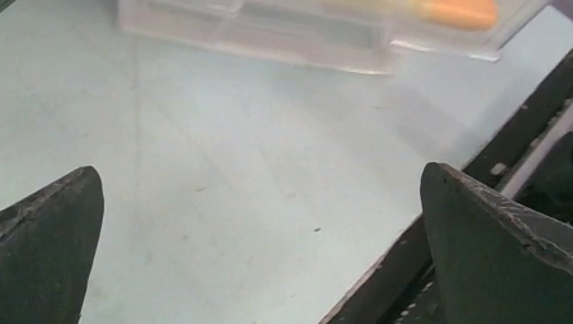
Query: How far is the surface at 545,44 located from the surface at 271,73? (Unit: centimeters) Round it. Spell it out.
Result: thirty centimetres
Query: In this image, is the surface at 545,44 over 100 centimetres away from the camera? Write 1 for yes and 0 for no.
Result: 0
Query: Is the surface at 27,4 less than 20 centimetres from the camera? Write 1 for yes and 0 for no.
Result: 0
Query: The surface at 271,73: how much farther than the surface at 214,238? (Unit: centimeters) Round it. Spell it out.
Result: eight centimetres
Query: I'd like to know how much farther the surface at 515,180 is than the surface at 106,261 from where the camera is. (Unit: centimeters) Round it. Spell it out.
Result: twelve centimetres
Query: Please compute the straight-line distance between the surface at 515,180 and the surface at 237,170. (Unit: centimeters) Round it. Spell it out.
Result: twenty-three centimetres
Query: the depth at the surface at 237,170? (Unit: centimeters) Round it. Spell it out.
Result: thirty-nine centimetres
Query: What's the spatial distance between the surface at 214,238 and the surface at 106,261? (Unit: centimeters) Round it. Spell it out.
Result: seven centimetres
